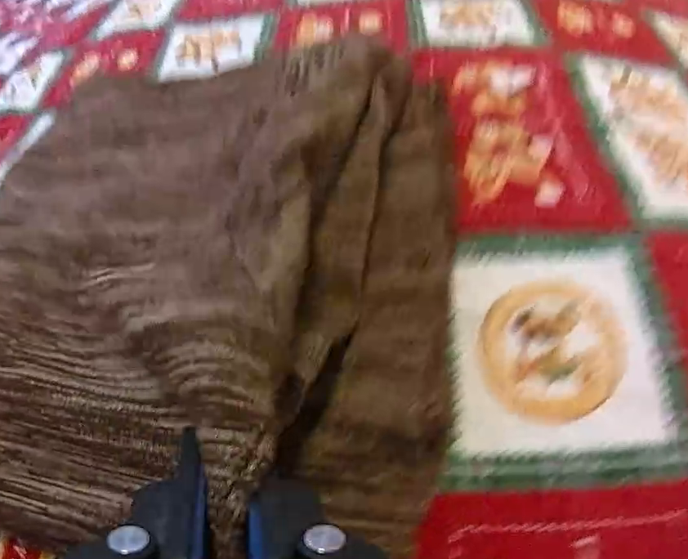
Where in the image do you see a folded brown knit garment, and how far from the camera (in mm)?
[136, 266], 160 mm

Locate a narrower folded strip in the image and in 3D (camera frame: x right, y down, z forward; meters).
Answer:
(382, 330), at (0.013, 0.016, 0.161)

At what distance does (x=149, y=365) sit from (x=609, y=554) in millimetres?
148

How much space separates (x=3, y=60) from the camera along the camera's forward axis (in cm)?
43.3

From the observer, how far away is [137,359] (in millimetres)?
139

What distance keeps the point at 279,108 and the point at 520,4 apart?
0.22 metres

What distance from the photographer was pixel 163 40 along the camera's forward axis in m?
0.35

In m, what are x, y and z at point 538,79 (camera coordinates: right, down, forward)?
(0.110, -0.106, 0.243)

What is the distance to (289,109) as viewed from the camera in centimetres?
20.1

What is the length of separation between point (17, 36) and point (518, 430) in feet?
2.17

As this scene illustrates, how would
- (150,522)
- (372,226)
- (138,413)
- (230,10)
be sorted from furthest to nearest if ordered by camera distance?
(230,10), (372,226), (138,413), (150,522)

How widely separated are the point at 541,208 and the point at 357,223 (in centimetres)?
7.8

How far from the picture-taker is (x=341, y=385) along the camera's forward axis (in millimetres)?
149

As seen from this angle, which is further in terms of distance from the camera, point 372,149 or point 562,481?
point 372,149

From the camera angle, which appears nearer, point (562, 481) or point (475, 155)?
point (562, 481)

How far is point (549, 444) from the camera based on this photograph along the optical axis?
137mm

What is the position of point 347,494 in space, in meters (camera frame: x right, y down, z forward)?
(0.003, 0.060, 0.133)

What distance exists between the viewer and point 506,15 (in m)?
0.29

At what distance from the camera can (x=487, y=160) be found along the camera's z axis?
21.0 centimetres
